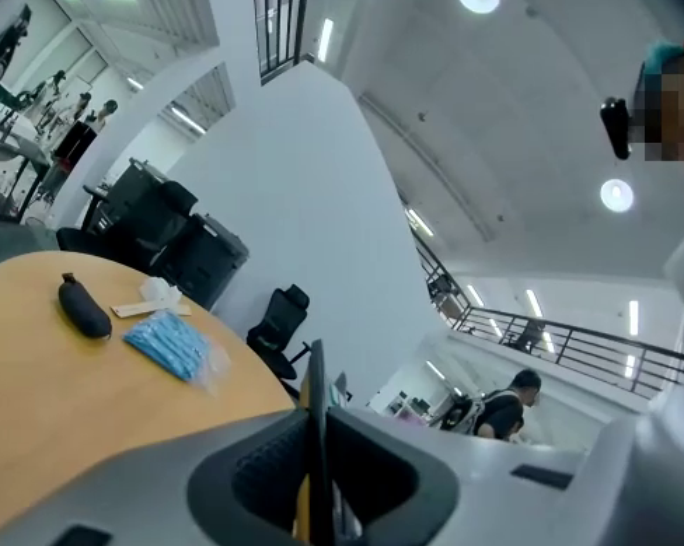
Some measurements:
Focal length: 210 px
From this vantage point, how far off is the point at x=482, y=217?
5.456 m
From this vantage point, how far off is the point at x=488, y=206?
5.077 m
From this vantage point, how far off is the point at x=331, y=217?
2.468 m
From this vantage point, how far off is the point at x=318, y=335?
2.419 m
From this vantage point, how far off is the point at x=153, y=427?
0.225 m
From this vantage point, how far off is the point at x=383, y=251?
2.654 m
